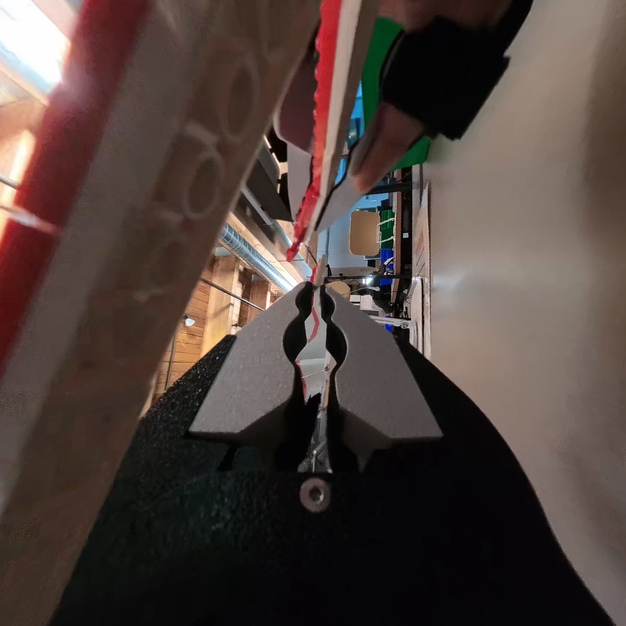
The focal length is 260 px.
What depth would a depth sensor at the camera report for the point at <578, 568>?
9.5 centimeters.

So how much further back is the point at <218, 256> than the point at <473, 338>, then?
395.5 centimeters.

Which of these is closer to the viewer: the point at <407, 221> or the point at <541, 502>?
The point at <541, 502>.

